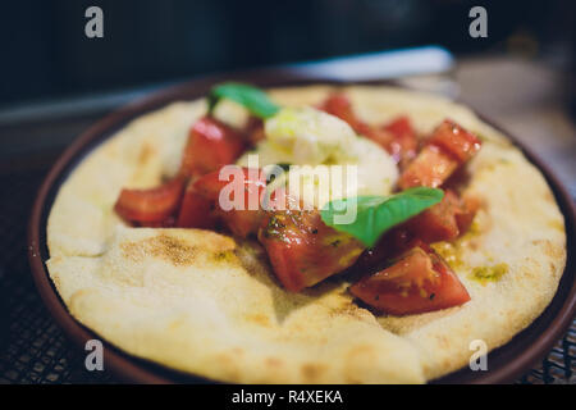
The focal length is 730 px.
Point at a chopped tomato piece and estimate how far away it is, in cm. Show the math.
Location: (412, 285)
Endpoints: (351, 290), (458, 281)
Span in pixels = sqrt((458 - 351)^2 + (290 - 281)^2) = 107 px
Actual span ≈ 4.4 cm
Depth = focal length * actual span / span in pixels = 730 * 4.4 / 107 = 30.0 cm
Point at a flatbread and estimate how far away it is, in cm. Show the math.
Location: (243, 294)
Endpoints: (48, 263), (562, 267)
Span in pixels = sqrt((562 - 48)^2 + (267 - 263)^2) = 514 px
Actual span ≈ 21.1 cm
Depth = focal length * actual span / span in pixels = 730 * 21.1 / 514 = 30.0 cm
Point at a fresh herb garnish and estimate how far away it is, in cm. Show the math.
Location: (379, 212)
Endpoints: (325, 223), (443, 196)
Span in pixels = sqrt((443 - 325)^2 + (223 - 196)^2) = 121 px
Actual span ≈ 4.6 cm
Depth = focal length * actual span / span in pixels = 730 * 4.6 / 121 = 27.8 cm
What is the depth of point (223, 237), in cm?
32.1
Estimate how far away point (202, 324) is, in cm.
27.4
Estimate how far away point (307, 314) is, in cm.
29.3
